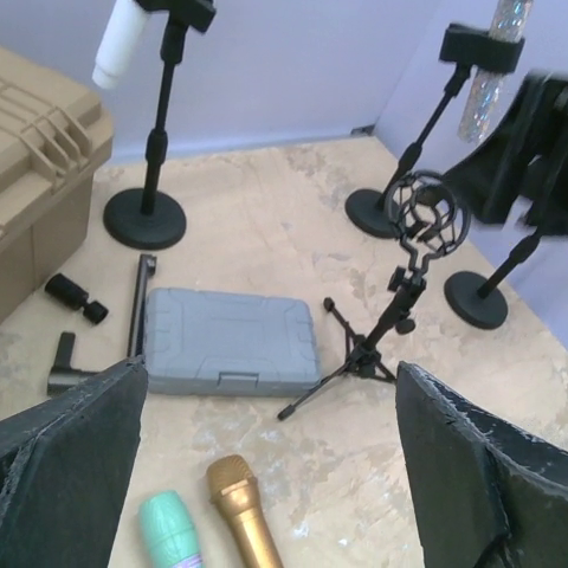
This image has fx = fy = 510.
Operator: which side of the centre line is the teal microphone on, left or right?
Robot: left
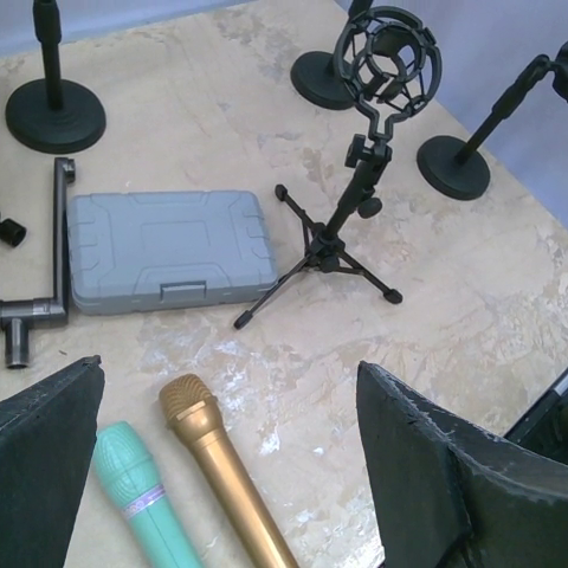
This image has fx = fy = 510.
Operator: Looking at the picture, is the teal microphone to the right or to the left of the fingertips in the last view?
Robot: left
